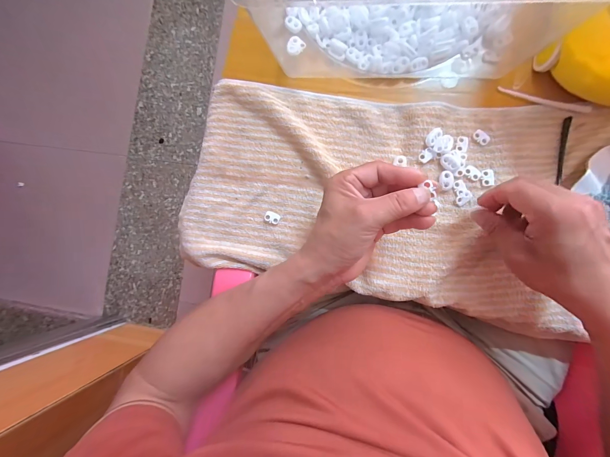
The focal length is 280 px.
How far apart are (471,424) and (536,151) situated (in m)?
0.288

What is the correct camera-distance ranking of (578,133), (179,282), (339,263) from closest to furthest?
(339,263) < (578,133) < (179,282)

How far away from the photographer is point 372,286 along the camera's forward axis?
1.067ft

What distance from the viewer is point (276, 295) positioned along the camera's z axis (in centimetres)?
26.6

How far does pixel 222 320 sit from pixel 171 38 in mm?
1044

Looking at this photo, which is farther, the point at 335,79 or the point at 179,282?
the point at 179,282

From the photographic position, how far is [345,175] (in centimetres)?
25.9

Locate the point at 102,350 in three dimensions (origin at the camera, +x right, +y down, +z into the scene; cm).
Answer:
(-49.2, 29.7, 68.9)

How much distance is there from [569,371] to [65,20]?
184.9cm

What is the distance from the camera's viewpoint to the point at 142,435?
0.783ft

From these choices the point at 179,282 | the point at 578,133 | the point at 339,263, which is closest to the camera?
the point at 339,263

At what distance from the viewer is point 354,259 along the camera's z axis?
0.246 meters

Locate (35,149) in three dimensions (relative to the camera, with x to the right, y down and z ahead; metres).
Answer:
(-1.085, -0.316, 1.142)

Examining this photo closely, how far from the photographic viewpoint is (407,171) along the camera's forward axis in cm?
24.5

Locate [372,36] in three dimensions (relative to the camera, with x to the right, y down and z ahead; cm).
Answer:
(8.0, -23.0, 33.9)

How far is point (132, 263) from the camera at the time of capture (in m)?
0.903

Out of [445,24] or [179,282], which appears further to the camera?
[179,282]

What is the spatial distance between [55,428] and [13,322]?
2.118 feet

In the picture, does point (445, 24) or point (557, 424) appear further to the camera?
point (557, 424)

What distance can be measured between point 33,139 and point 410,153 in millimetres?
1501

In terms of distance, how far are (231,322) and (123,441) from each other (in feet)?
0.395

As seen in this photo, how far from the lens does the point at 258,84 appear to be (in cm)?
35.1

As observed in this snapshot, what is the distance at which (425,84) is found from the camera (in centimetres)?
33.6
